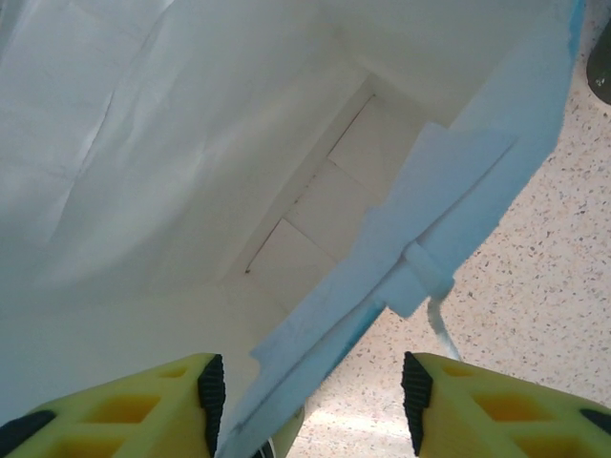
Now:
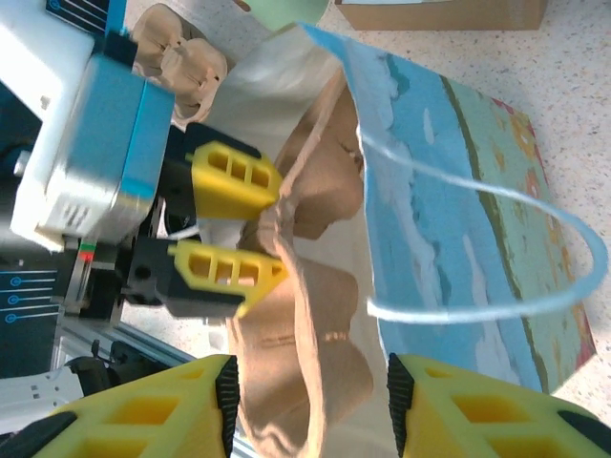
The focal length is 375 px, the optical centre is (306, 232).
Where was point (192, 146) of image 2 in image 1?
moved
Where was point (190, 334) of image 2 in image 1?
out of view
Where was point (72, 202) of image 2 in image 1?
out of view
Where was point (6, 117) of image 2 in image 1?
out of view
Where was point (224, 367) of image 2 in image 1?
on the gripper
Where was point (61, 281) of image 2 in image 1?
moved
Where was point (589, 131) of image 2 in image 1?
[576, 210]
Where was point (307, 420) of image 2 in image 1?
out of view
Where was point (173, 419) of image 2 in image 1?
on the gripper
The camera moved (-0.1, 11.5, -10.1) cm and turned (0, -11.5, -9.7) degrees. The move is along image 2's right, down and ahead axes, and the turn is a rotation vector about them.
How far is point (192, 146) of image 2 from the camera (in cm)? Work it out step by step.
In image 1: it moved, so can't triangulate
Estimated depth ≈ 17.2 cm
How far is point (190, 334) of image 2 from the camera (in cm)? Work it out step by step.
In image 1: out of view, so can't triangulate
Estimated depth ≈ 58.3 cm
